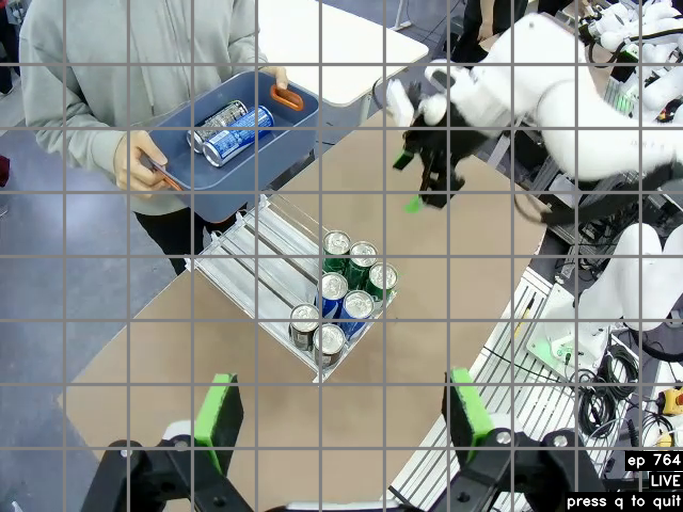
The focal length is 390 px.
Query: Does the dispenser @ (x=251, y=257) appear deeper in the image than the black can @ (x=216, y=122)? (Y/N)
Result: Y
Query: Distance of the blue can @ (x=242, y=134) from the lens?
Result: Approximately 641 mm
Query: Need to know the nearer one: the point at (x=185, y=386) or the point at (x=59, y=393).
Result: The point at (x=185, y=386)
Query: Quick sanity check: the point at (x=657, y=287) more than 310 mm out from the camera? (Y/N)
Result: Y
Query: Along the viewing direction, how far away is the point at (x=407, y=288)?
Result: Approximately 821 mm
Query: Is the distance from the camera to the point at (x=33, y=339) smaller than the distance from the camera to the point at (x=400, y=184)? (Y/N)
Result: N
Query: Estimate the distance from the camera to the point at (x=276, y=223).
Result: Approximately 857 mm
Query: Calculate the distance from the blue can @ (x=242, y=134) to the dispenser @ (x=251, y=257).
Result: Approximately 273 mm
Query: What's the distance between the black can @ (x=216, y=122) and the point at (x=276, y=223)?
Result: Approximately 290 mm
